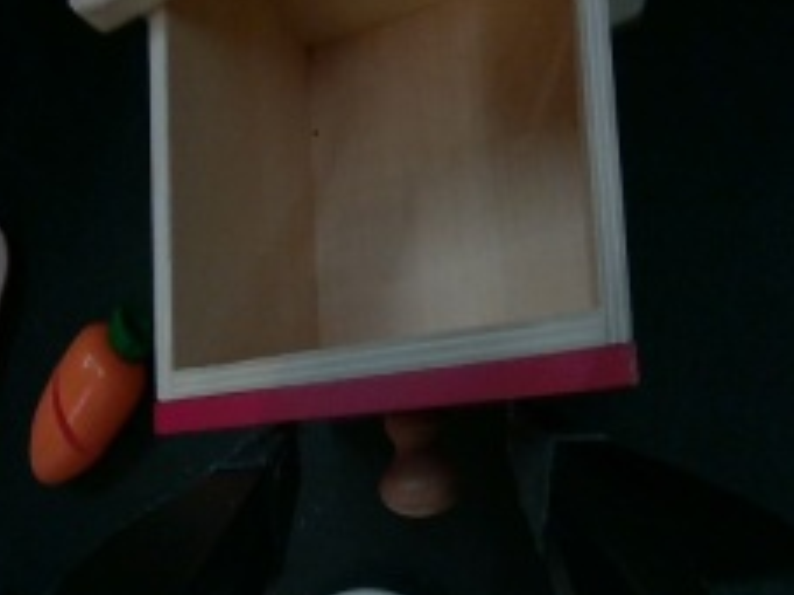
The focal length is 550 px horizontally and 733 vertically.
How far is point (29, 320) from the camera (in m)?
0.276
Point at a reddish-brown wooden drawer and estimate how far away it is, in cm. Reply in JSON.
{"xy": [383, 183], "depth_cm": 20.1}
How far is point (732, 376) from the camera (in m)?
0.163
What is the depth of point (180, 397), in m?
0.126
